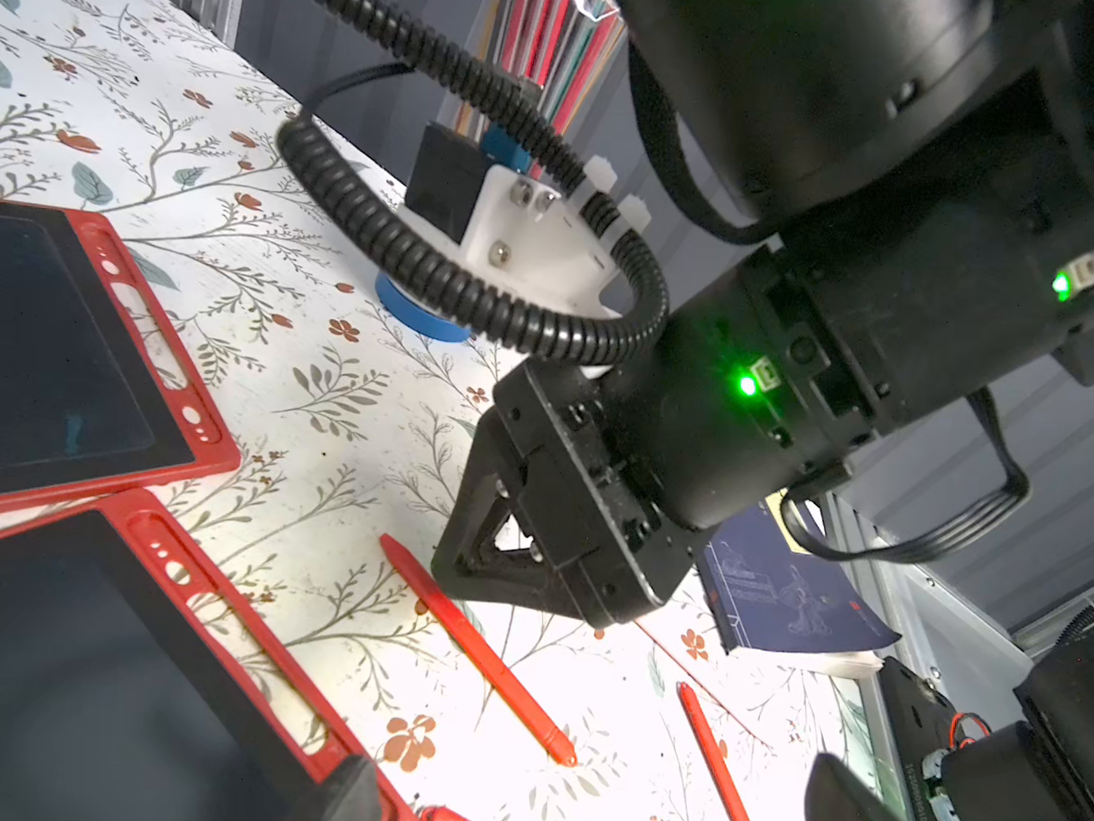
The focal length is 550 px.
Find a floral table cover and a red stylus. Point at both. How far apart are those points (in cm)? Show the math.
Floral table cover: pixel (29, 90), depth: about 27.7 cm
Red stylus: pixel (492, 668), depth: about 21.5 cm
Difference across the image: about 35.1 cm
Depth difference = 27.7 - 21.5 = 6.2 cm
Distance = sqrt(difference across the image^2 + depth difference^2) = sqrt(35.1^2 + 6.2^2) = 35.6 cm
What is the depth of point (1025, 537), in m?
0.556
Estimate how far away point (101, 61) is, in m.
0.327
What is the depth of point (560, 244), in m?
0.168
